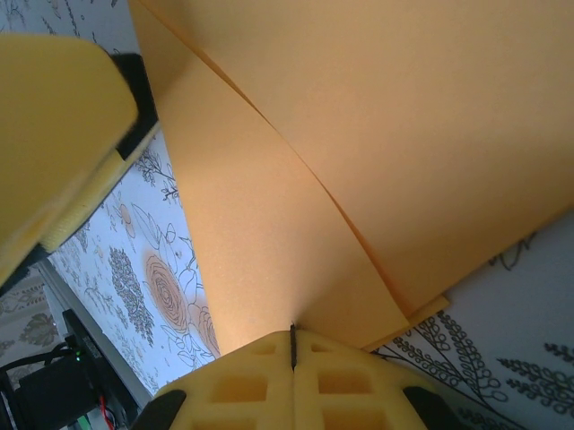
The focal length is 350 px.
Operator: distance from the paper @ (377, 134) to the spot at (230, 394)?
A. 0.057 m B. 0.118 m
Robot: A
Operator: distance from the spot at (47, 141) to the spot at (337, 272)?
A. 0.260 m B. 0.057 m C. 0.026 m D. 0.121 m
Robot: B
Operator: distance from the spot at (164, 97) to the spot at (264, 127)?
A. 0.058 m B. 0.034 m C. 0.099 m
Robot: B
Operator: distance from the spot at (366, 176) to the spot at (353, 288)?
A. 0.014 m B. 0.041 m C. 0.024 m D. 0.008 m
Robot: C
